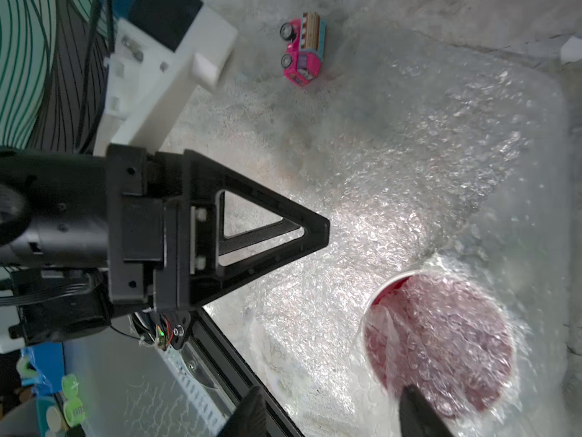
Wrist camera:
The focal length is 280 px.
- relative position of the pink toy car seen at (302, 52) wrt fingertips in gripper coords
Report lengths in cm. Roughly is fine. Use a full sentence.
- The gripper-frame move from the fingertips to the pink toy car seen at (302, 52) is 2 centimetres to the left, 12 centimetres up and 24 centimetres forward.
